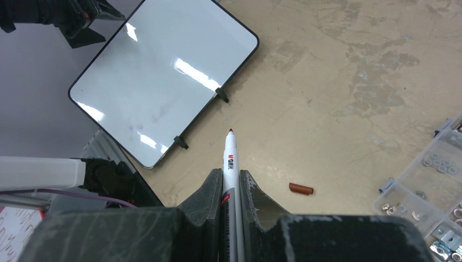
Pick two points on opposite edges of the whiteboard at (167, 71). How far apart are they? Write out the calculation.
Physical span: about 28.7 cm
Edge pixels: (119, 30), (205, 105)
Apparent span = sqrt((205 - 119)^2 + (105 - 30)^2) = 114 px
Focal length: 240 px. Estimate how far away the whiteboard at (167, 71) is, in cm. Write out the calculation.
Depth = focal length * physical span / apparent span = 240 * 28.7 / 114 = 60.4 cm
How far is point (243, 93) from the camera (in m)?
0.564
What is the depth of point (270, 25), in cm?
61.4
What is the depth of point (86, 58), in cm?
65.6
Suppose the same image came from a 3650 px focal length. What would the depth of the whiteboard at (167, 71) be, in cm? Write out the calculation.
Depth = focal length * physical span / apparent span = 3650 * 28.7 / 114 = 918.9 cm
